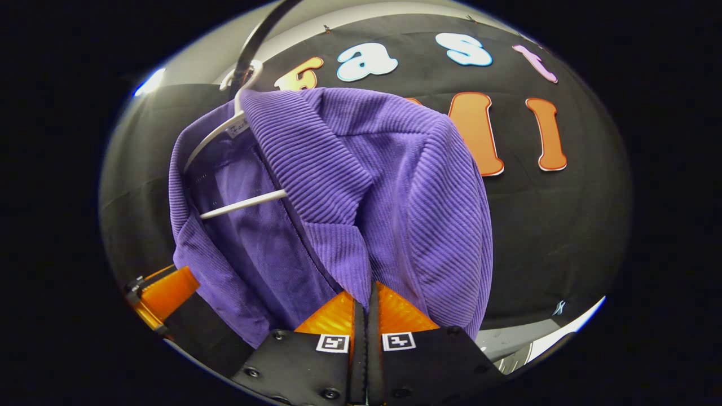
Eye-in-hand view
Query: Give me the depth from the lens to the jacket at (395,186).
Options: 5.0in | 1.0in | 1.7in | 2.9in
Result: 5.0in
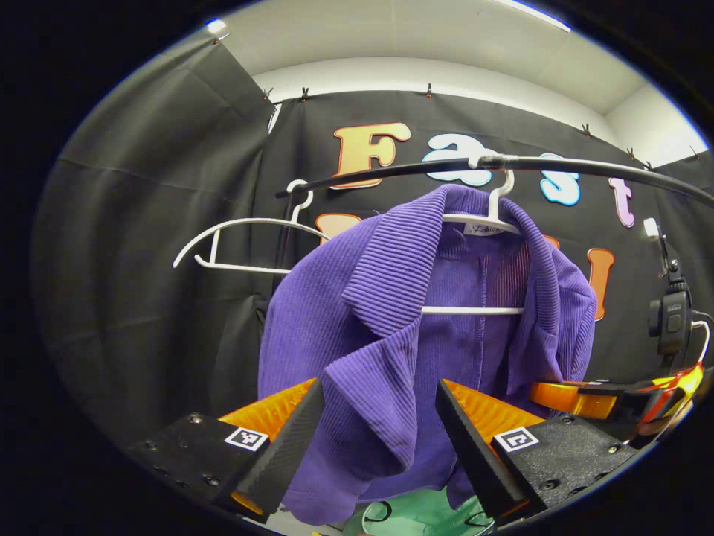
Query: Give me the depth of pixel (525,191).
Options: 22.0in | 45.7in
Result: 22.0in
